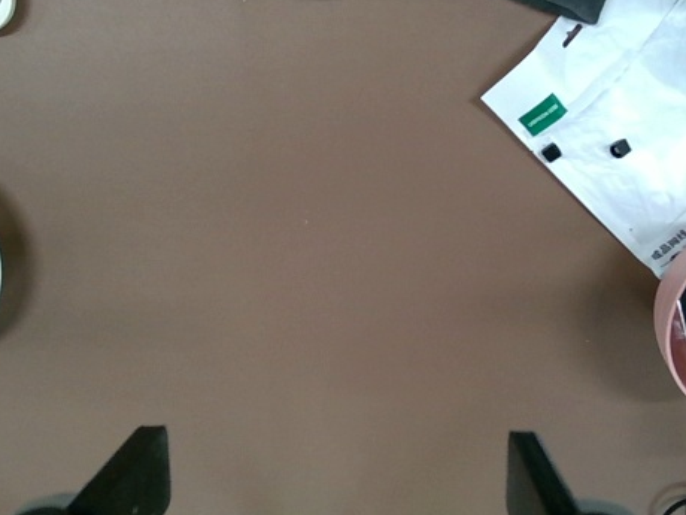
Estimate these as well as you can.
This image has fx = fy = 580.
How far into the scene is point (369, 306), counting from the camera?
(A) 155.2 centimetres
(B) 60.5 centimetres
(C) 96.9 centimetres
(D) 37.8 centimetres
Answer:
B
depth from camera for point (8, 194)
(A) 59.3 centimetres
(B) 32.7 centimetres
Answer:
A
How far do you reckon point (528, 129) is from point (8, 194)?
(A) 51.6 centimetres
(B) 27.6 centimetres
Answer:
A
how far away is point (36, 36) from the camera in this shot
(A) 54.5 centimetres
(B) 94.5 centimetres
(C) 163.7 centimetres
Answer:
A
